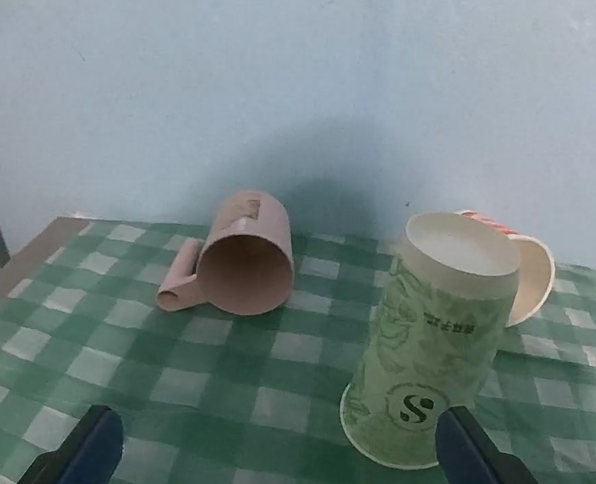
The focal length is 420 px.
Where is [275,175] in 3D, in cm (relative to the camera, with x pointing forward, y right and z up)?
(42.9, -2.2, 6.8)

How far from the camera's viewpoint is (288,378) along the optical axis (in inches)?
10.85

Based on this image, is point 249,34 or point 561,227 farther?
point 561,227

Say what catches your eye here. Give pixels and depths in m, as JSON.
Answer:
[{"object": "handle", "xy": [179, 276], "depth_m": 0.343}, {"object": "green patterned paper cup", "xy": [430, 350], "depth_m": 0.182}, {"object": "green checked tablecloth", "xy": [211, 418], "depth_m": 0.241}]

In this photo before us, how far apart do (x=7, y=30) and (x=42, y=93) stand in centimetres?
9.8

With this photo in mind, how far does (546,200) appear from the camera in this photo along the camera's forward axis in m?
0.408

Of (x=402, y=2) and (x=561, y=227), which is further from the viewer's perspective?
(x=561, y=227)

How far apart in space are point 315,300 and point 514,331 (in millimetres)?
183

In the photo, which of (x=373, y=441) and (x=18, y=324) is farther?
(x=18, y=324)

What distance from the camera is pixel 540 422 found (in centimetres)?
24.8

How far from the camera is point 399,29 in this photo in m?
0.345

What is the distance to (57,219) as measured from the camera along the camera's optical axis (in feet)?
1.492

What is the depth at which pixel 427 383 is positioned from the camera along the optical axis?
188 mm

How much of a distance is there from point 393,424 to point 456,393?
0.132 feet

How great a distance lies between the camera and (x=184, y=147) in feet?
1.387

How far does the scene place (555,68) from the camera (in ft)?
1.106

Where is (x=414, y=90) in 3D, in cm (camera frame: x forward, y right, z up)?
(37.2, 11.0, 14.6)

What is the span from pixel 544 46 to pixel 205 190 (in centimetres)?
38.6
